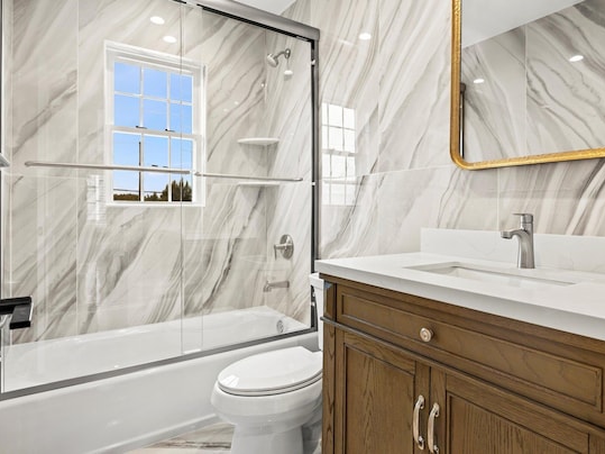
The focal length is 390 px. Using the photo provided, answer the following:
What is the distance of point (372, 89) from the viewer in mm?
2002

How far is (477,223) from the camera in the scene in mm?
1465

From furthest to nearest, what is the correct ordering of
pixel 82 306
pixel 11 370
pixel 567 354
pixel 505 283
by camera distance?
pixel 82 306 > pixel 11 370 > pixel 505 283 > pixel 567 354

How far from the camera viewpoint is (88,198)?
2.02m

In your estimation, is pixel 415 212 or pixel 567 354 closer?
pixel 567 354

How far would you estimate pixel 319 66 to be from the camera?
2441 millimetres

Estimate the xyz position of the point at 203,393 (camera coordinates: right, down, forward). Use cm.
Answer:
(-52, 88, 208)

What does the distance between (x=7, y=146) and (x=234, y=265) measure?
1206 mm

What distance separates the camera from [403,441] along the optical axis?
1014mm

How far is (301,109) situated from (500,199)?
1.46m

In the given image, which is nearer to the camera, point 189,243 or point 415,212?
point 415,212

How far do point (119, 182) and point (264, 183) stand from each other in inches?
31.4

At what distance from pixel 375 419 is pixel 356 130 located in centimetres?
150

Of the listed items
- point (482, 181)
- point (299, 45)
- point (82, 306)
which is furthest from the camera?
point (299, 45)

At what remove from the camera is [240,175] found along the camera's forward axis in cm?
234

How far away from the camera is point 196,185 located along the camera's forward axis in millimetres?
2221

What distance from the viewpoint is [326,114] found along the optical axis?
2.40 m

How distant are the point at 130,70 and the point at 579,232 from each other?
216 centimetres

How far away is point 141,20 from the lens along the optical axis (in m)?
2.06

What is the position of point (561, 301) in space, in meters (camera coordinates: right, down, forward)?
(0.50, 0.15, 0.73)

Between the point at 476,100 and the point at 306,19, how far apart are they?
155cm

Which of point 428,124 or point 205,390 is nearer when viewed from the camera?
point 428,124

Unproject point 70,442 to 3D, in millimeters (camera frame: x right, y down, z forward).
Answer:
(-1009, 936, 1744)
